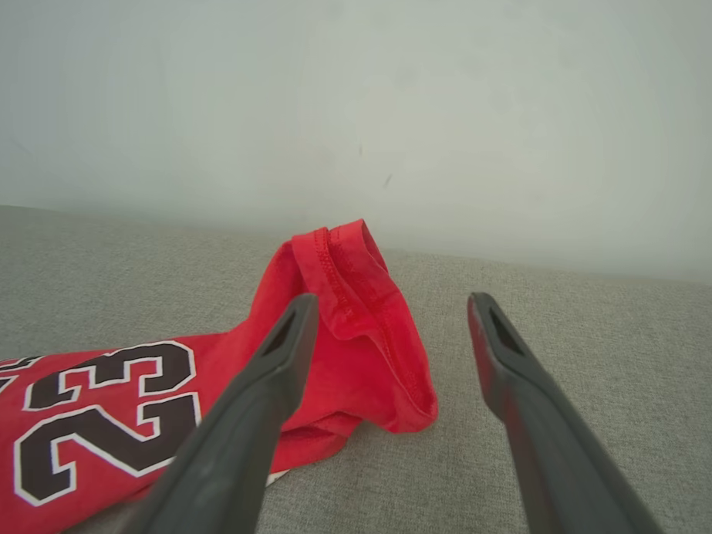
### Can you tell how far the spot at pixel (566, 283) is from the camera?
0.280 m.

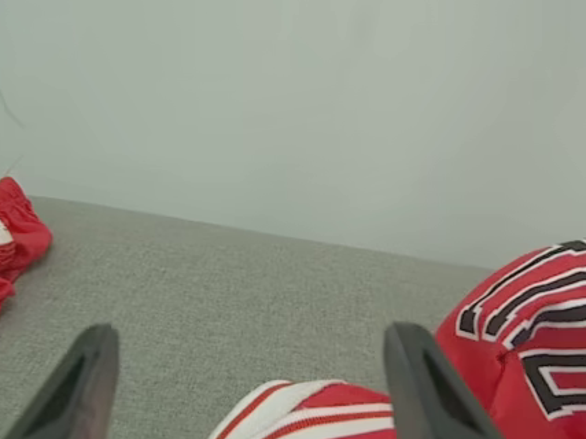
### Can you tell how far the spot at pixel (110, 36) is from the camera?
0.560 m.

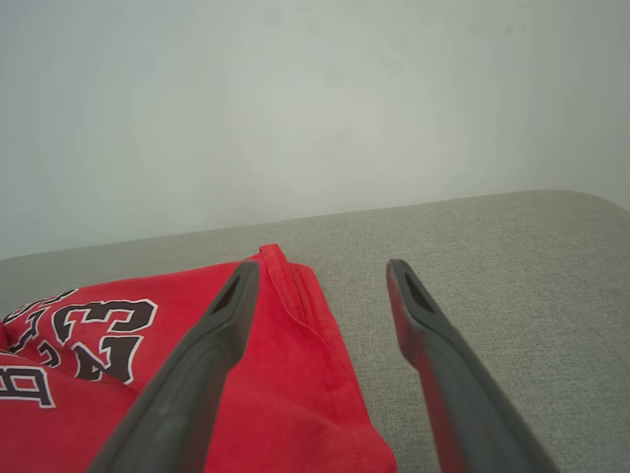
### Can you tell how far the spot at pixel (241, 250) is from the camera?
0.374 m.

